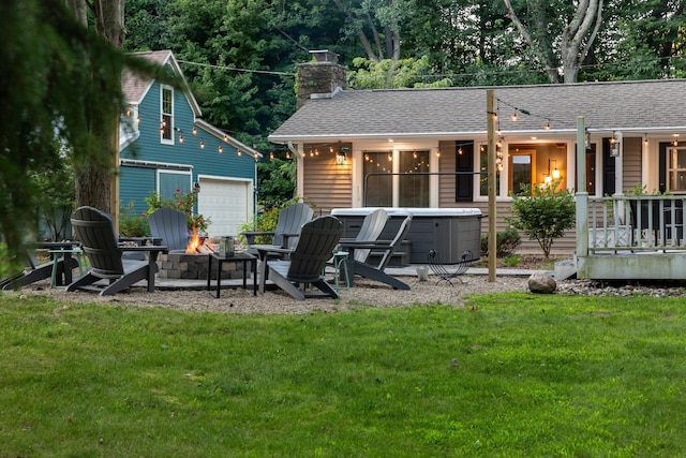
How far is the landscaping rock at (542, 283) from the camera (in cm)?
1012.5
